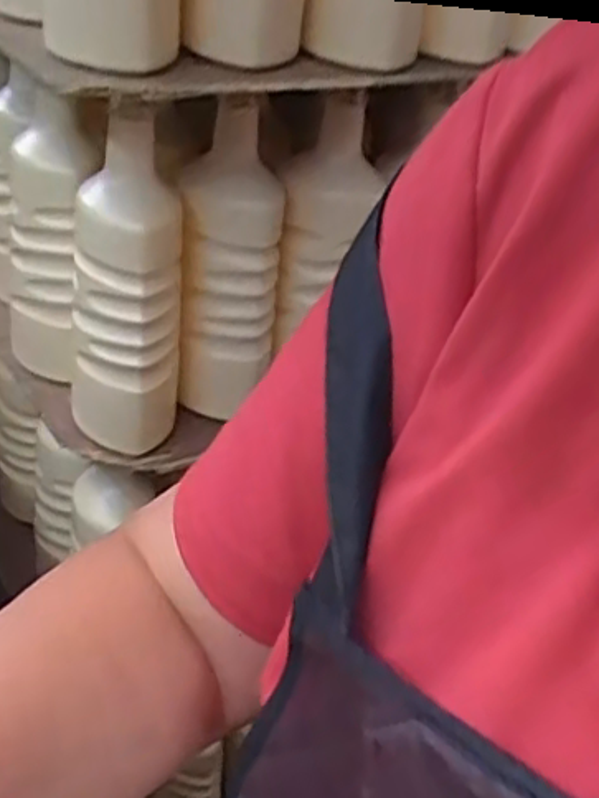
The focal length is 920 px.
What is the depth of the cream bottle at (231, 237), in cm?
64.2
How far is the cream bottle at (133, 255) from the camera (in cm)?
61.8
